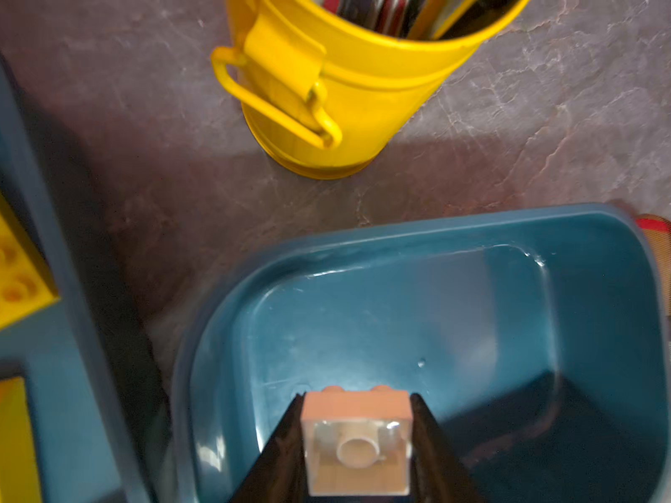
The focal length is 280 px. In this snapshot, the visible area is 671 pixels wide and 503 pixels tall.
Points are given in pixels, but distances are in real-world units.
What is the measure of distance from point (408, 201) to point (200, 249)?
0.128m

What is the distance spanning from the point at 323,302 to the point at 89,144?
0.139 metres

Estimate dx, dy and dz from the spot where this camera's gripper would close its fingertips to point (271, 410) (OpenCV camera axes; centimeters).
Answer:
(-4.1, 3.2, 6.6)

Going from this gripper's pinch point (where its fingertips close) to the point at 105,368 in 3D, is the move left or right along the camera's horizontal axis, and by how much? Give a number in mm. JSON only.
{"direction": "left", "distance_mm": 77}

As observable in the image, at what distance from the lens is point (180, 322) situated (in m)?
0.155

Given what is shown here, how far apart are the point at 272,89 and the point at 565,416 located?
0.265 m

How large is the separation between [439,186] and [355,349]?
4.59 inches

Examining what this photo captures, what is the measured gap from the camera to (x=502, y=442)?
19.1cm

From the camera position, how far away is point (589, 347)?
0.181 m

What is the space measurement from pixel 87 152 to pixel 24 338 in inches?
3.33

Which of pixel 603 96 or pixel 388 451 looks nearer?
pixel 388 451

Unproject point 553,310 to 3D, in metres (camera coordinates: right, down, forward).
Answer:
(0.163, 0.041, 0.199)

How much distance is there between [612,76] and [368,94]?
0.298 meters

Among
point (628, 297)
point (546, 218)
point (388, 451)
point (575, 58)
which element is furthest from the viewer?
point (575, 58)

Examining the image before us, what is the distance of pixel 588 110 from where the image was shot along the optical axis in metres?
0.223

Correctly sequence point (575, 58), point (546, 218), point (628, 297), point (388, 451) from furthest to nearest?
point (575, 58)
point (628, 297)
point (546, 218)
point (388, 451)

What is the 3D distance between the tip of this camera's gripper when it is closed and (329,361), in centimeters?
7.6

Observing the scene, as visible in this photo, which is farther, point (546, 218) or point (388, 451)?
point (546, 218)

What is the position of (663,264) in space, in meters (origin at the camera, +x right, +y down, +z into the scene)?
(0.246, 0.009, 0.192)

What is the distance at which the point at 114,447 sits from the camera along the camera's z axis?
0.092m

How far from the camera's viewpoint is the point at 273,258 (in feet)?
0.335

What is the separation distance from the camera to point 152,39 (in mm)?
156

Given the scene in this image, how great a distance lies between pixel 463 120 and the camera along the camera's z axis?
19.7cm

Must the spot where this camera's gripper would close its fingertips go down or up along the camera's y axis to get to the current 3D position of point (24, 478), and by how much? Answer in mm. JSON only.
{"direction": "down", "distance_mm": 40}

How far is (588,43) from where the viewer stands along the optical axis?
22.6cm

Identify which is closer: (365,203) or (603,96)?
(365,203)

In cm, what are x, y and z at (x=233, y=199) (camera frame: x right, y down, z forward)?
(-5.6, -2.7, 16.3)
